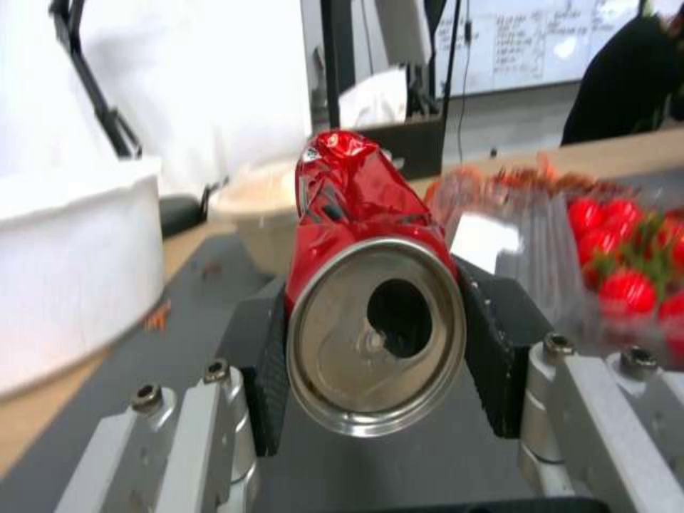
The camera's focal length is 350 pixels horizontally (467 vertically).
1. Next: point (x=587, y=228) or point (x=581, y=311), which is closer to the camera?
Point (x=581, y=311)
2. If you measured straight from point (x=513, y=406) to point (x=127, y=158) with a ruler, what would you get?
570 mm
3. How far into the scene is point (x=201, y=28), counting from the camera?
606 mm
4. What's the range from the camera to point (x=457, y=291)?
100 mm
